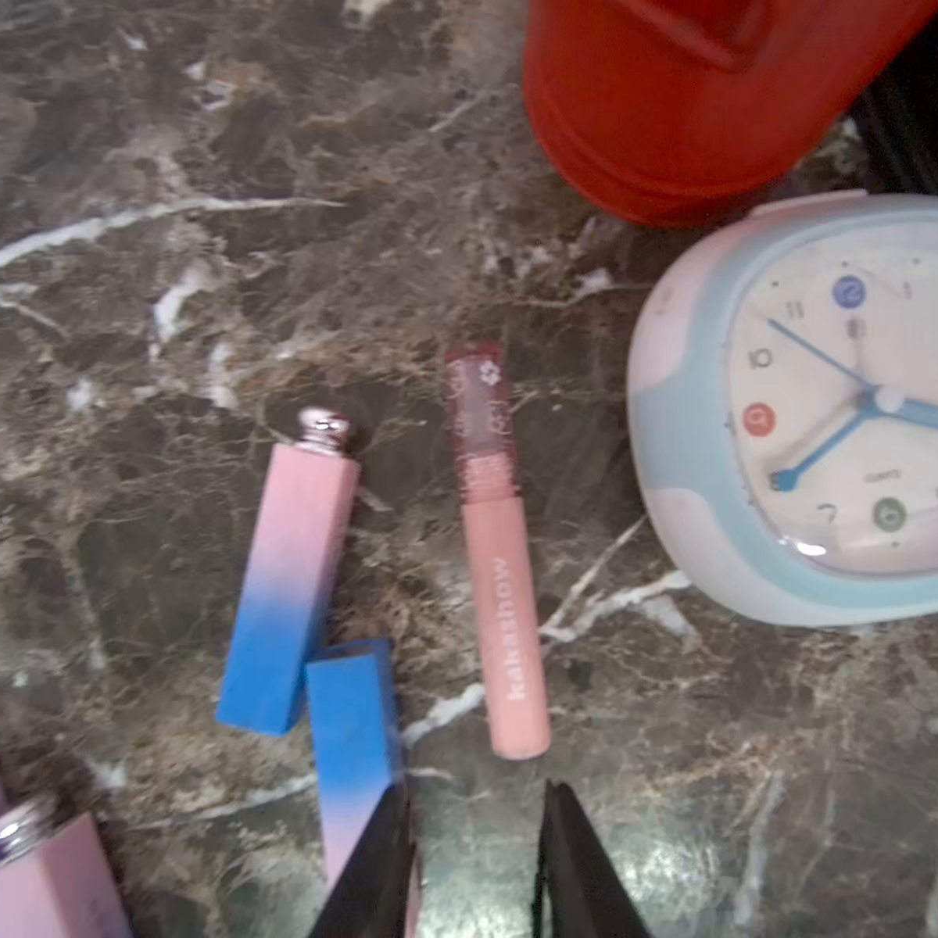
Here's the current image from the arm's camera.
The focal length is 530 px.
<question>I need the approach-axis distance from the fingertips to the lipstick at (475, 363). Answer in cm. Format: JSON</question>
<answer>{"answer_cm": 8.4}</answer>
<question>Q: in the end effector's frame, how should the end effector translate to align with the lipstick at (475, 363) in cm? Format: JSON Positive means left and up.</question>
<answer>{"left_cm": 0.0, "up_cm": 4.6}</answer>
